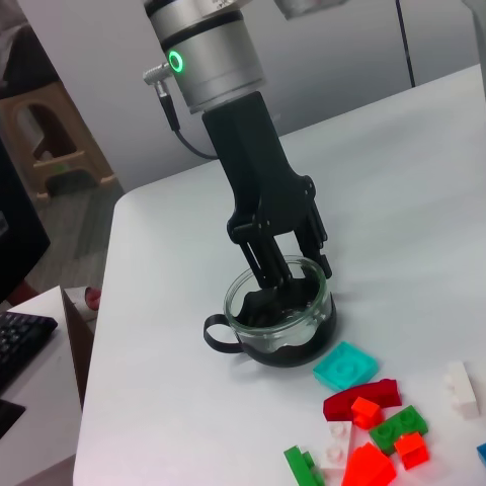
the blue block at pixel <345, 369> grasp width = 3.3 cm
